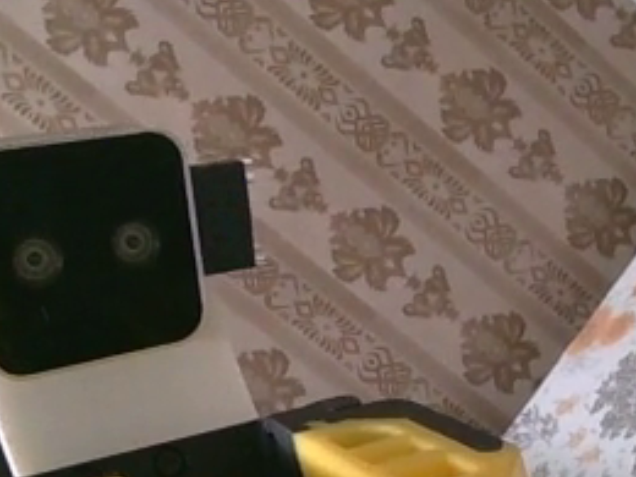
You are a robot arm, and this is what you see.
Input: Is the distance from the camera to the spot at pixel (11, 407) greater than the distance to the spot at pixel (573, 351)? Reply YES or NO.
Output: NO.
Input: Measured from the camera, is the spot at pixel (160, 138) farther than the spot at pixel (125, 96)? Reply YES or NO.
Output: NO.
Input: I'd like the distance from the camera to the spot at pixel (585, 294).
Output: I'd say 78.7 cm.
Input: How far away from the viewer does the spot at pixel (326, 167) sit?
Output: Roughly 75.7 cm from the viewpoint.
Input: Work out how far the spot at pixel (326, 167) is from the spot at pixel (441, 260).
Output: I get 11.8 cm.
Input: I need to know: is the spot at pixel (441, 260) over 43 cm from the camera? Reply YES or NO.
Output: YES.
Input: What's the as-the-crow-flies distance from the spot at pixel (585, 294) to the spot at pixel (11, 407)?
Output: Around 67.0 cm.
Input: Next, the distance between the spot at pixel (125, 96) and the spot at pixel (160, 138).
Output: Roughly 56.6 cm in a straight line.
